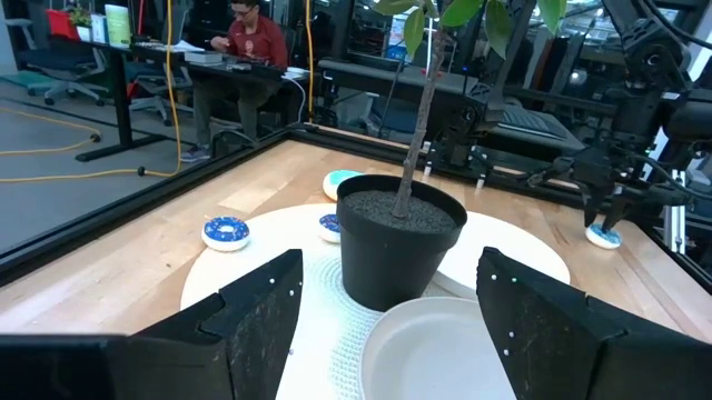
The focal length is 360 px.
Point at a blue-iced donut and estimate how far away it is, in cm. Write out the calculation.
Pixel: (226, 231)
Edges: (201, 233), (248, 233)
Apparent size = 248 - 201 = 47 px
Real size ≈ 4.7 cm
Distance from the camera = focal length · real size / apparent size = 360 · 4.7 / 47 = 36.0 cm
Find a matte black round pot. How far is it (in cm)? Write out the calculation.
Pixel: (392, 256)
Edges: (340, 242), (455, 242)
Apparent size = 455 - 340 = 115 px
Real size ≈ 10.2 cm
Distance from the camera = focal length · real size / apparent size = 360 · 10.2 / 115 = 31.9 cm
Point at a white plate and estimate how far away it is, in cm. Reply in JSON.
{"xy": [428, 359], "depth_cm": 29.4}
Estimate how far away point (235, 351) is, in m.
0.06
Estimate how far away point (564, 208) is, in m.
0.69
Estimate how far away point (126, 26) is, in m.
2.09
